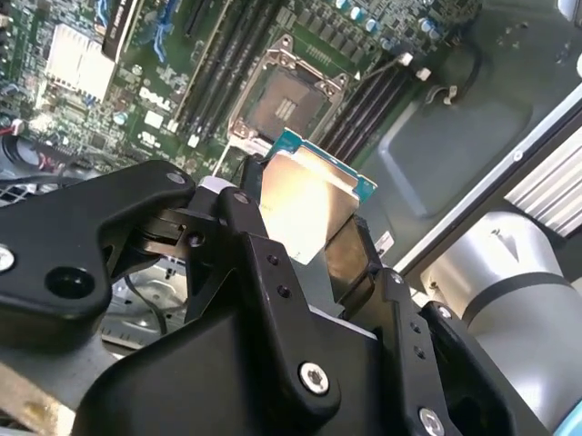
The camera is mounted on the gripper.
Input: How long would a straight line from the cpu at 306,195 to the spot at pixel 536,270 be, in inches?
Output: 12.5 inches
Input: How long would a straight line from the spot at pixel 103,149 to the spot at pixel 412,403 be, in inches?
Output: 13.5 inches
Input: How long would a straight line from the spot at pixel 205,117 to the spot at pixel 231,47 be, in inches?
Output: 2.5 inches
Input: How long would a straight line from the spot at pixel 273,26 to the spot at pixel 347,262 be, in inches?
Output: 8.6 inches
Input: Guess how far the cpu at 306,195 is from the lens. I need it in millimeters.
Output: 147 millimeters
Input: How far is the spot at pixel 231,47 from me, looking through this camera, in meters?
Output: 0.285 meters
